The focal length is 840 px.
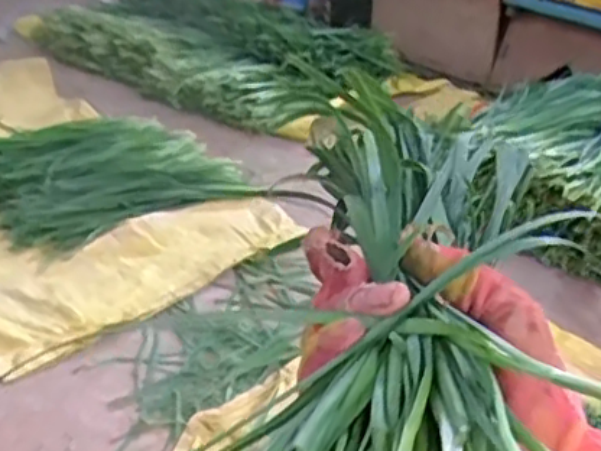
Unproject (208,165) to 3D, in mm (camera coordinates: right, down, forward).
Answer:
(-152, -99, 1380)

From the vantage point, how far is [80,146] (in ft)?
4.574

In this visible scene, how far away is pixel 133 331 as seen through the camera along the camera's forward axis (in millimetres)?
1056

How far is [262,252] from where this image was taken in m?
1.240

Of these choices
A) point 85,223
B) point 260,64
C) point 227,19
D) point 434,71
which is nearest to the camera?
point 85,223

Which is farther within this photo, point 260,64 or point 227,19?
point 227,19

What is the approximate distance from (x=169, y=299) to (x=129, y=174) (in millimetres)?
285

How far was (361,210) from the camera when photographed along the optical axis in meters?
0.377

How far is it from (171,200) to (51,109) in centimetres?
46.5

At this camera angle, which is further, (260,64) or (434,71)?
(434,71)

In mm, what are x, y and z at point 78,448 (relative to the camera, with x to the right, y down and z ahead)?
(-239, 241, 896)

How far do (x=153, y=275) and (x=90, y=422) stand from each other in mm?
280

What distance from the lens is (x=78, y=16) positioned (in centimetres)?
185.7

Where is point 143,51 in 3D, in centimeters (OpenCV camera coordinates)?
(-32.6, -36.2, 173.1)

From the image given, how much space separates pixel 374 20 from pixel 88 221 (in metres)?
1.104

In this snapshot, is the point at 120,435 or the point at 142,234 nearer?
the point at 120,435

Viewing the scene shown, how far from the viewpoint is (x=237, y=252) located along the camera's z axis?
1225mm

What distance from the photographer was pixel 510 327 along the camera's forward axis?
333 mm

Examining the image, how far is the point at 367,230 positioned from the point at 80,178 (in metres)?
1.001

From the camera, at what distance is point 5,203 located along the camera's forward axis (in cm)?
127.1

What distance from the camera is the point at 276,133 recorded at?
158.0cm

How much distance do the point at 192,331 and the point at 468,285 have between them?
772 millimetres

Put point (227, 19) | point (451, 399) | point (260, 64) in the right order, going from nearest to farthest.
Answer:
point (451, 399) → point (260, 64) → point (227, 19)
